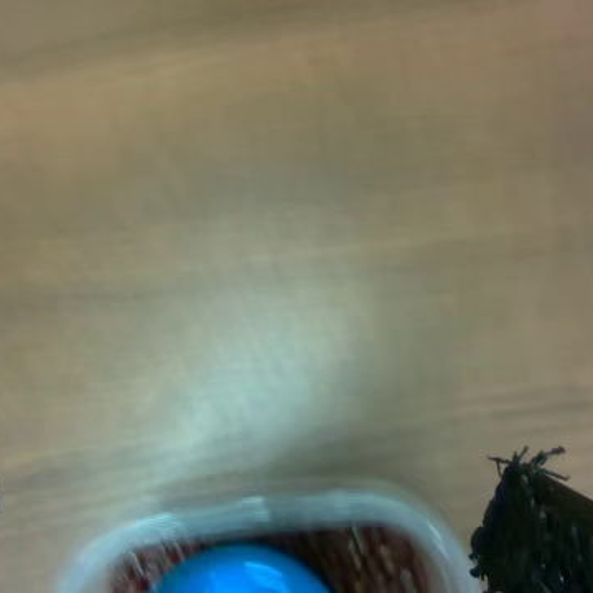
### In the direction the gripper is pointing, how far off is the small blue scoop? No need to be exact. Don't use digits.
Six centimetres.

### Before grasping the small blue scoop, what lateral and vertical alignment move is needed? No need to be exact. Don't use digits.
Left: zero centimetres, then down: ten centimetres.

